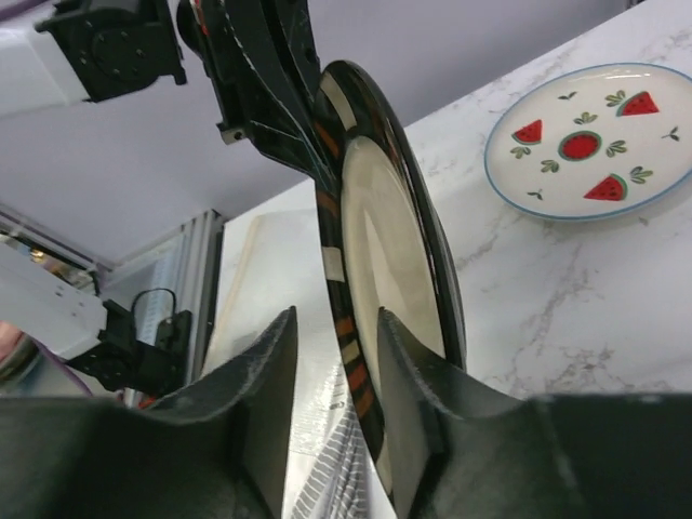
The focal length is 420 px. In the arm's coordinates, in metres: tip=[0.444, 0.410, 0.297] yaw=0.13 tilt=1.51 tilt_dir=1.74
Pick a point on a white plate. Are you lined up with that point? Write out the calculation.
White plate: at (595, 145)
Where the gripper would land if it went straight down: (502, 460)
Offset right in the image ≈ 0.163 m
Offset up in the image ≈ 0.282 m
Image right, in the arm's axes = (cos(yaw), sin(yaw)) = (cos(0.13), sin(0.13)) = (0.992, 0.130)
Image up, in the arm's axes = (-sin(yaw), cos(yaw)) = (-0.130, 0.992)
Move = offset right · image right + offset up · image up = 0.163 · (0.992, 0.130) + 0.282 · (-0.130, 0.992) = (0.125, 0.301) m
Target = tip + move = (0.444, 0.410) + (0.125, 0.301) = (0.569, 0.711) m
Length of the move = √(0.125² + 0.301²) = 0.326 m
Lined up (within 0.02 m)? 0.326 ≥ 0.02, so no
